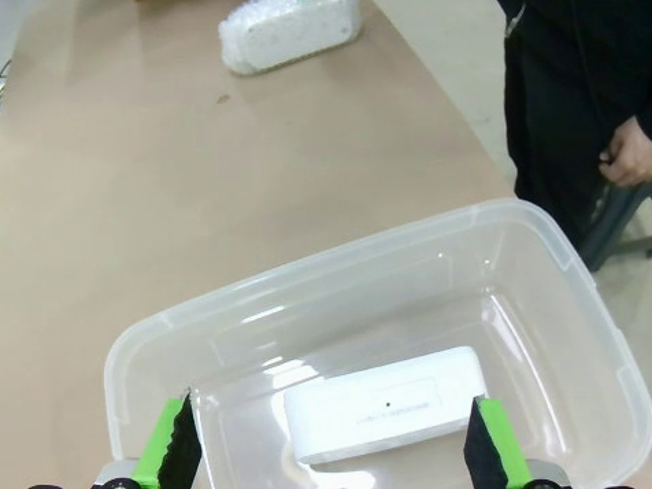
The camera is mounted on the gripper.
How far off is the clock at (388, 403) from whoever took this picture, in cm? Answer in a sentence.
That's 30.2 cm.
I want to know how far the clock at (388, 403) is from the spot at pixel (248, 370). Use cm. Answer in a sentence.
It's about 13.7 cm.
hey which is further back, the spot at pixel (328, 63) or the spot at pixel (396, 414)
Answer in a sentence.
I think the spot at pixel (328, 63).
